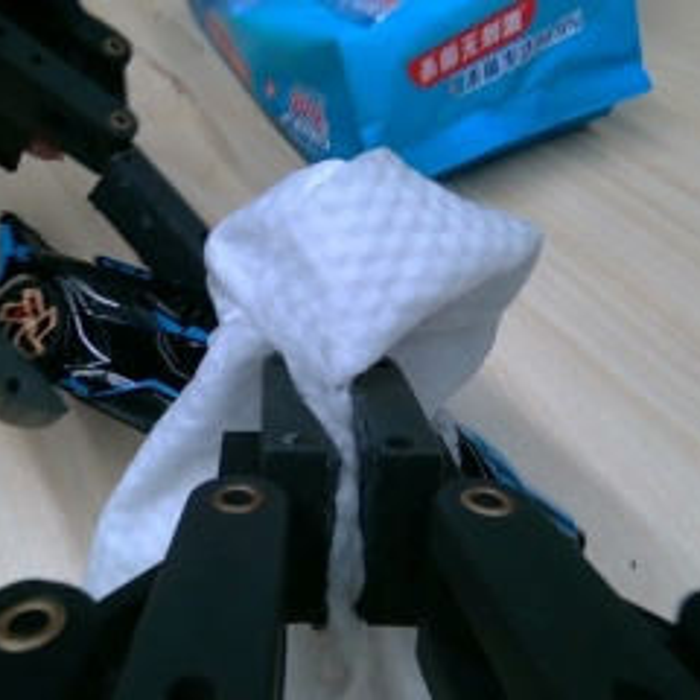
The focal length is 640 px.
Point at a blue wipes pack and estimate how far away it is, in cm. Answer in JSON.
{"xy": [444, 80], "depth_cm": 20.8}
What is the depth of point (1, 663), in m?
0.048
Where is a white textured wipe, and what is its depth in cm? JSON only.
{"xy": [368, 269], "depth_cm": 8.9}
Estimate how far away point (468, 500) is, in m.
0.067
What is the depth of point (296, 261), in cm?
9.0
